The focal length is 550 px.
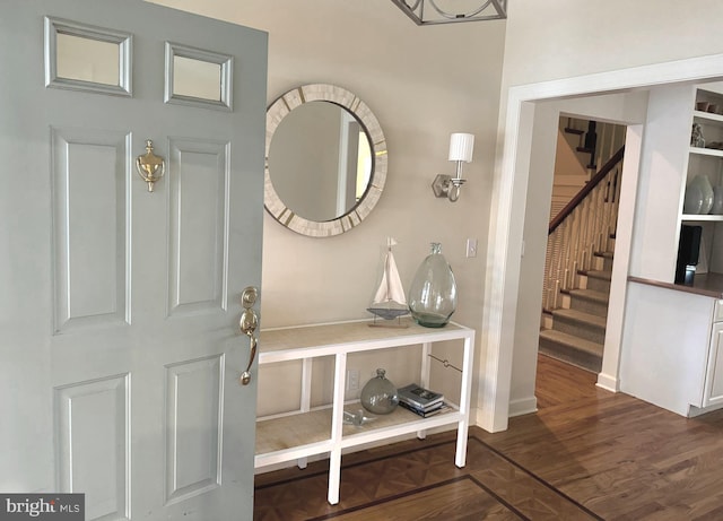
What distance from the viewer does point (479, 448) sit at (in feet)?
10.4

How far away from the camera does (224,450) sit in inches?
80.5

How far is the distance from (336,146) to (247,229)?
924 mm

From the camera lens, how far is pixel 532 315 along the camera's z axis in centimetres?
366

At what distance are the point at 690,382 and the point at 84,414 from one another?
3.73 meters

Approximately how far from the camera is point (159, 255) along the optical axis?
179 centimetres

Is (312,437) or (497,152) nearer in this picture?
(312,437)

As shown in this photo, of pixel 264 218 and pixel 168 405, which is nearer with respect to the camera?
pixel 168 405

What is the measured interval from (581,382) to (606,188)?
1.95 meters

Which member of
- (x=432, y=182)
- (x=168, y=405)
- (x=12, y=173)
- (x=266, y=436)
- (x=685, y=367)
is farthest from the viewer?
(x=685, y=367)

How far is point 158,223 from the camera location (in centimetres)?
177

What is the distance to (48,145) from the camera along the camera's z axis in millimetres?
1532

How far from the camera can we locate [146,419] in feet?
5.99

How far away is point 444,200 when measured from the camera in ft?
10.3

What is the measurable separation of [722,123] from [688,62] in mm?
2672

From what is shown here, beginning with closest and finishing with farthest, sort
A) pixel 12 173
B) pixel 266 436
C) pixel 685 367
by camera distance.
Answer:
pixel 12 173 < pixel 266 436 < pixel 685 367

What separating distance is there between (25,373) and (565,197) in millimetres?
5894

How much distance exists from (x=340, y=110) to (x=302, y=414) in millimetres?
1515

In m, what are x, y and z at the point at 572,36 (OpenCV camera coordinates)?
(1.08, -1.14, 2.82)

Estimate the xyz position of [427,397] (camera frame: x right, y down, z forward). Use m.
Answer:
(0.35, 0.73, 2.94)

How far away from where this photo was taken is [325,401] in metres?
2.91

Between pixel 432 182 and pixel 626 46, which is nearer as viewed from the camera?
pixel 626 46

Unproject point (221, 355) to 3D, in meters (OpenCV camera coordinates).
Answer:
(-0.50, 0.34, 1.97)
